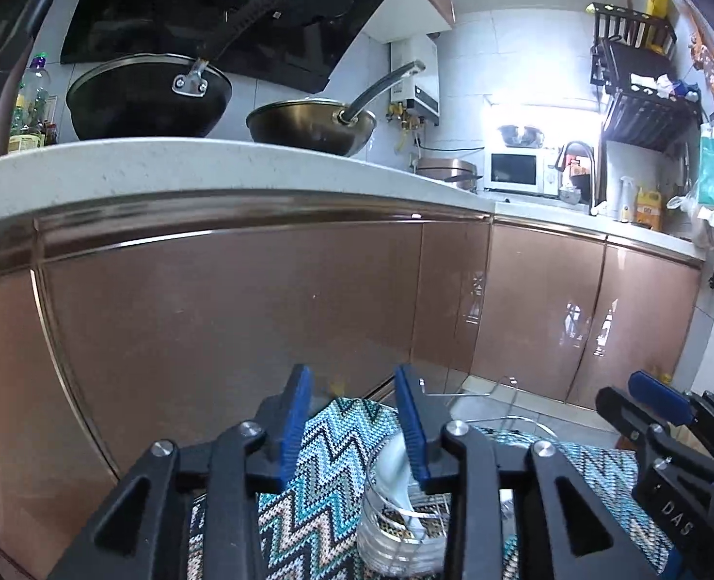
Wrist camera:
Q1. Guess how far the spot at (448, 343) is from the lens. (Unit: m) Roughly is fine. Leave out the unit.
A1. 0.82

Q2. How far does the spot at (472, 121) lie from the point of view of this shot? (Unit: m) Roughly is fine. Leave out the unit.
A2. 1.40

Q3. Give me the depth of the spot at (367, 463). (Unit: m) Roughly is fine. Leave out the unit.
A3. 0.31

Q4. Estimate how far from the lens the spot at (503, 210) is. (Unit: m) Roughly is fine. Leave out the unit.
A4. 0.96

